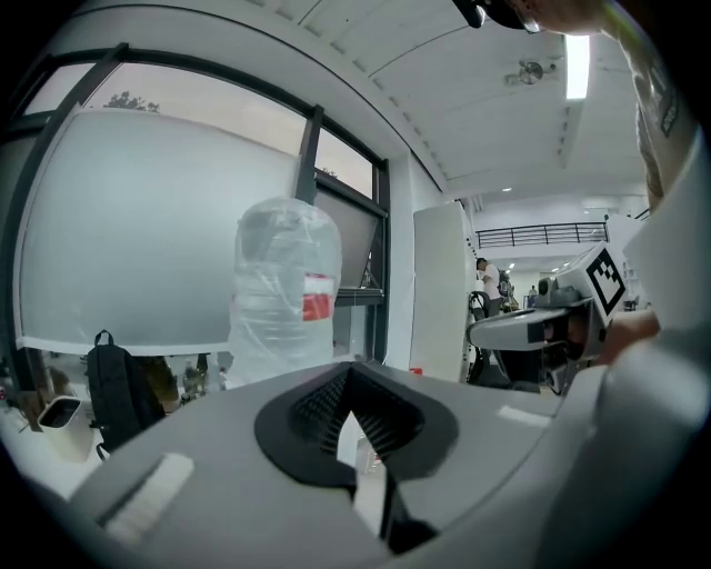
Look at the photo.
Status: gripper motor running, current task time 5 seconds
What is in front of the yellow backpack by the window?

The backpack is black, not yellow; a whitish bin-like container is beside it.

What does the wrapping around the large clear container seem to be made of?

Thin clear plastic

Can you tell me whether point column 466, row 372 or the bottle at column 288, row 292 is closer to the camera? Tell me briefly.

Closer: the bottle at column 288, row 292

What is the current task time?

The current task time is 5 seconds.

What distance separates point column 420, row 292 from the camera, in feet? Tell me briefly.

About 4.4 ft.

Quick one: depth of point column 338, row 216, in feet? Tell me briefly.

Roughly 4.2 ft.

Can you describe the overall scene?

This is a wide, fisheye view of a bright indoor space with white walls and a high ceiling. A large clear, plastic-wrapped container stands near tall dark-framed windows with pale shades, and a black backpack is at the lower left. On the right, a device with a black-and-white square marker is in view, and people are visible in the background.

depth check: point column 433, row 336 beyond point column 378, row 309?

no

